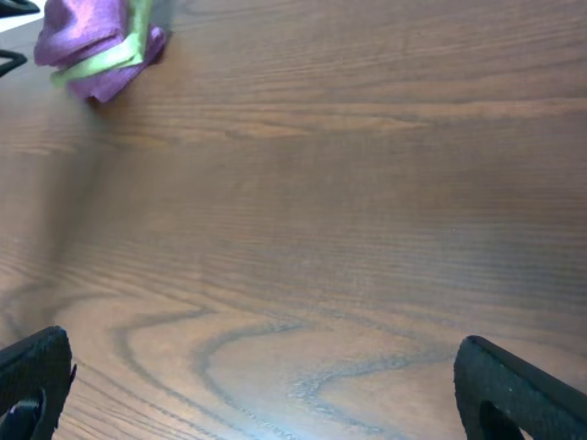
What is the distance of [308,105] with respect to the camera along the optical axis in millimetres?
399

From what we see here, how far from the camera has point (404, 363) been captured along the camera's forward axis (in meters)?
0.273

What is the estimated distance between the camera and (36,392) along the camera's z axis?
7.8cm

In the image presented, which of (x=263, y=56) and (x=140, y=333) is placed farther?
(x=263, y=56)

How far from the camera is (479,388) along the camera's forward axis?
0.088 meters

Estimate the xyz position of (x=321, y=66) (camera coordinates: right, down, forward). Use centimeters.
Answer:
(2.8, -16.0, 41.5)

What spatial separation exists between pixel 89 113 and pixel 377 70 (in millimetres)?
406

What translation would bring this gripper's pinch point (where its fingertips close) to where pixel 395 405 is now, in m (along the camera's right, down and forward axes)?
(0.074, 0.087, 0.170)

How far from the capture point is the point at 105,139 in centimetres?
50.5

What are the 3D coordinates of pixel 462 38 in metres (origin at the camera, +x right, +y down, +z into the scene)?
(0.150, -0.162, 0.365)

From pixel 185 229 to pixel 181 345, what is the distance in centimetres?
11.4

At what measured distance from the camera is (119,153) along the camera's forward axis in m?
0.481

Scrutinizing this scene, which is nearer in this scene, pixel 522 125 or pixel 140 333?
pixel 522 125

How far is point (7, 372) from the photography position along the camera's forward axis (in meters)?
0.069

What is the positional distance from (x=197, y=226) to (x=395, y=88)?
22.7 centimetres

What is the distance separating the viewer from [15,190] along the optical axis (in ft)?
1.767

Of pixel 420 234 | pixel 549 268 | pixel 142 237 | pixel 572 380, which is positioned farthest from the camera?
pixel 142 237

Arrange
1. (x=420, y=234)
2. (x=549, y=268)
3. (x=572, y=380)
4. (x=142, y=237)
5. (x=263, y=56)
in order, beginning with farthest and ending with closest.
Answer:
(x=263, y=56) → (x=142, y=237) → (x=420, y=234) → (x=549, y=268) → (x=572, y=380)

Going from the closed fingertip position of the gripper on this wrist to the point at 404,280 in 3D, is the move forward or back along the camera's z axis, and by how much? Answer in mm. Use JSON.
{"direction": "forward", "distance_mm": 201}

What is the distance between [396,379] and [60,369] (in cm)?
23.1

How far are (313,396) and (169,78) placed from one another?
422 mm

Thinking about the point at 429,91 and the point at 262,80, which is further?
the point at 262,80

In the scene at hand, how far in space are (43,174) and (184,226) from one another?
0.285 metres

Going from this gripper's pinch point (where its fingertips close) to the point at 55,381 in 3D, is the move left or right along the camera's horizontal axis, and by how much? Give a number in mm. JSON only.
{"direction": "left", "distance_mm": 46}

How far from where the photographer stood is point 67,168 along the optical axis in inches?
20.14

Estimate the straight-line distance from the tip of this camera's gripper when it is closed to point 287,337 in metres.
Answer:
0.221

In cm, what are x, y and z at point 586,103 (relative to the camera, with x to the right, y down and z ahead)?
(21.0, -8.4, 30.2)
